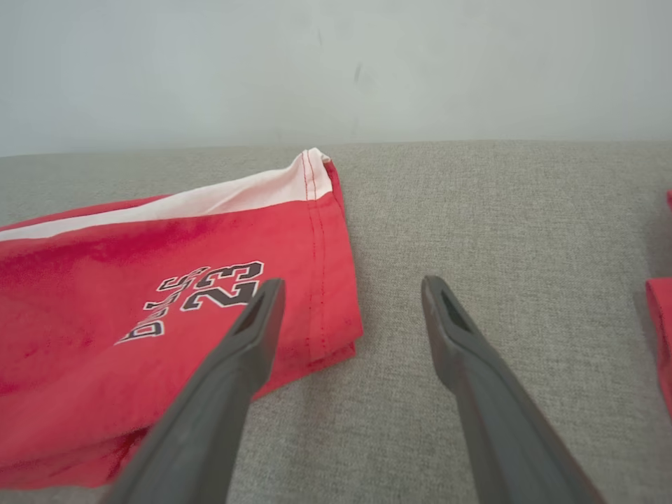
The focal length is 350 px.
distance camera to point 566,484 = 0.048 m
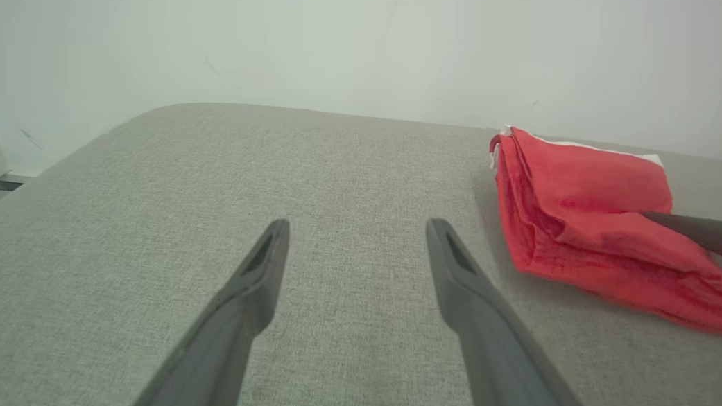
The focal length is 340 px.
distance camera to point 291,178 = 0.301 m
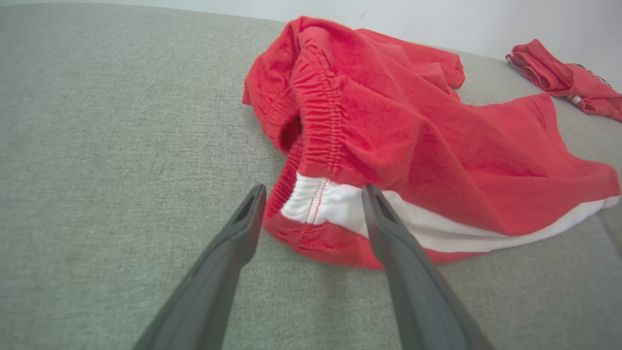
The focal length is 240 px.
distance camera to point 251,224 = 0.086 m
